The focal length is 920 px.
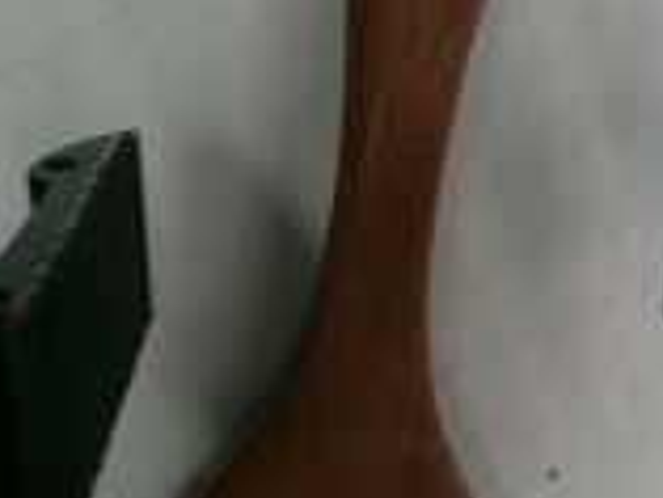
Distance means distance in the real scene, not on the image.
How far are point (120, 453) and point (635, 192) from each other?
7.3 cm

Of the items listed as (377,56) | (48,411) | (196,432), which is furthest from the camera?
(196,432)

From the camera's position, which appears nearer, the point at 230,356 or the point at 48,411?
the point at 48,411

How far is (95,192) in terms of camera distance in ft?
0.264

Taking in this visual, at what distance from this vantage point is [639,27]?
10.6 cm

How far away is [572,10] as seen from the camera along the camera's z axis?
0.106 meters

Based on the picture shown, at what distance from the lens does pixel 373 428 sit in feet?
0.346

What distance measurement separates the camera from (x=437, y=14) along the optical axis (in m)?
0.096

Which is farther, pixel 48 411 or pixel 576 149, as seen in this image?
pixel 576 149

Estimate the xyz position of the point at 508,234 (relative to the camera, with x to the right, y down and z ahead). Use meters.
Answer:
(0.022, -0.002, 0.113)

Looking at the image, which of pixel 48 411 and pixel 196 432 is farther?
pixel 196 432

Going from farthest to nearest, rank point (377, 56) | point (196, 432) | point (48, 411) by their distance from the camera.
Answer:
point (196, 432)
point (377, 56)
point (48, 411)

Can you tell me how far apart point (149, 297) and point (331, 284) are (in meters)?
0.025

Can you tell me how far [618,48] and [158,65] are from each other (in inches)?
2.14

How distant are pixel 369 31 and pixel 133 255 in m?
0.034

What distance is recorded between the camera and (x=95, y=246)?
80 mm

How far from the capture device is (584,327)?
11.6 centimetres

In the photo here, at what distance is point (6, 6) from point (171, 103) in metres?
0.022

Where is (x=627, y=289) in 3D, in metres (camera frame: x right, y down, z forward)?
(0.036, 0.005, 0.115)

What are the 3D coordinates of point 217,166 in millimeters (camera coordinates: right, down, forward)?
(-14, -10, 111)

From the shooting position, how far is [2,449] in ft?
0.222

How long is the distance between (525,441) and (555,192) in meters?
0.033

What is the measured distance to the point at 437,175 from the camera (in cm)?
10.0
